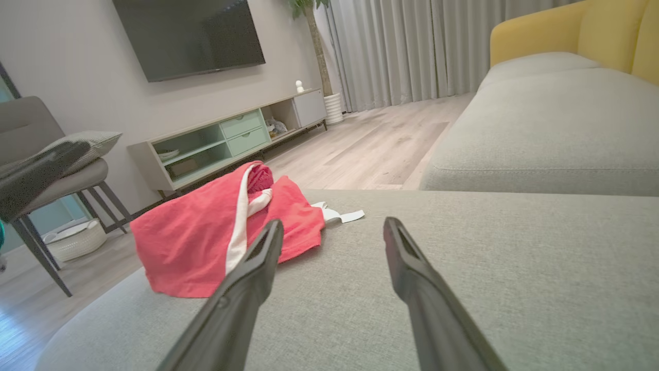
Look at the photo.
(1) How far is the TV cabinet at [231, 139] away from the chair at [81, 178], in cm? Don't use digits.
Solution: one hundred eleven centimetres
(2) What's the distance from my viewpoint to the garment at [206, 237], in cm? Don't use digits.
Solution: thirty-two centimetres
(3) Report the depth value at the chair at [81, 178]. In cm, please. Don't use digits.
Solution: one hundred sixteen centimetres
(4) Distance of the garment at [206, 237] relative to the point at [577, 34], in cm? Don't use digits.
Solution: two hundred seventy-eight centimetres
